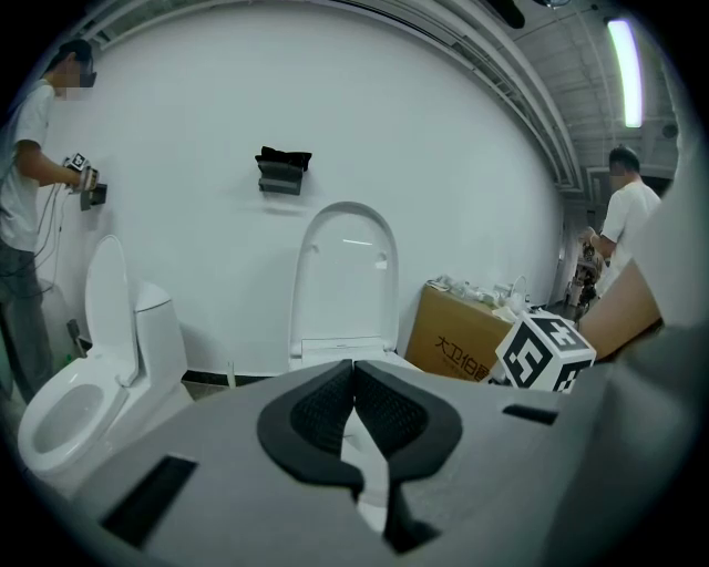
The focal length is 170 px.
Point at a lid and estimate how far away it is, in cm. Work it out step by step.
Pixel: (346, 290)
Opposite edges: (343, 203), (343, 338)
Span in the image = 338 - 203 = 135 px
Actual span: about 48.9 cm
Depth = focal length * actual span / span in the image = 170 * 48.9 / 135 = 61.6 cm
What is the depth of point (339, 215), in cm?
56.8
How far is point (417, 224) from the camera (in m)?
0.849
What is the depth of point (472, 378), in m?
0.579
